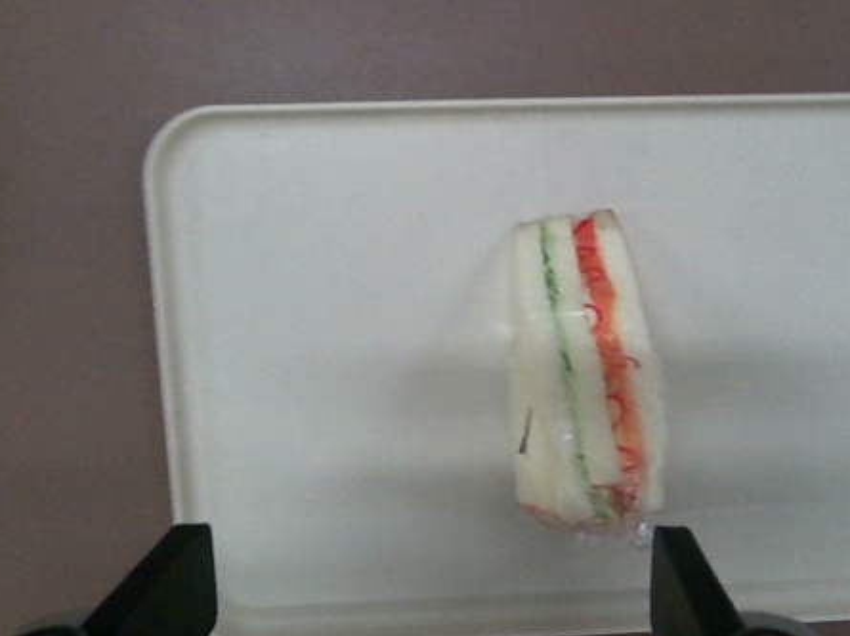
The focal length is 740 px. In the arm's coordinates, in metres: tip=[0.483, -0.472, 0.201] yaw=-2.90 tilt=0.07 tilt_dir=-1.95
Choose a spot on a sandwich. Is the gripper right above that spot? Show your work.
Sandwich: pixel (583, 371)
Spot straight below the gripper: (449, 363)
Offset right in the picture: about 0.055 m
Offset up in the picture: about 0.007 m
Picture right, in the arm's axes = (cos(yaw), sin(yaw)) = (cos(-2.90), sin(-2.90)) = (-0.971, -0.239)
Picture up, in the arm's axes = (-sin(yaw), cos(yaw)) = (0.239, -0.971)
Move = offset right * picture right + offset up * picture up = 0.055 * (-0.971, -0.239) + 0.007 * (0.239, -0.971) = (-0.052, -0.020) m
Goal = tip + move = (0.483, -0.472) + (-0.052, -0.020) = (0.431, -0.492) m
Length of the move = sqrt((-0.052)^2 + (-0.020)^2) = 0.056 m
Lined up (within 0.02 m)? 0.056 >= 0.02, so no
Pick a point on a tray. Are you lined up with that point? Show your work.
Tray: pixel (339, 310)
Spot straight below the gripper: (449, 363)
Offset right in the picture: about -0.052 m
Offset up in the picture: about 0.027 m
Picture right, in the arm's axes = (cos(yaw), sin(yaw)) = (cos(-2.90), sin(-2.90)) = (-0.971, -0.239)
Picture up, in the arm's axes = (-sin(yaw), cos(yaw)) = (0.239, -0.971)
Move = offset right * picture right + offset up * picture up = -0.052 * (-0.971, -0.239) + 0.027 * (0.239, -0.971) = (0.057, -0.014) m
Goal = tip + move = (0.483, -0.472) + (0.057, -0.014) = (0.540, -0.486) m
Length of the move = sqrt(0.057^2 + (-0.014)^2) = 0.059 m
Lined up (within 0.02 m)? 0.059 >= 0.02, so no
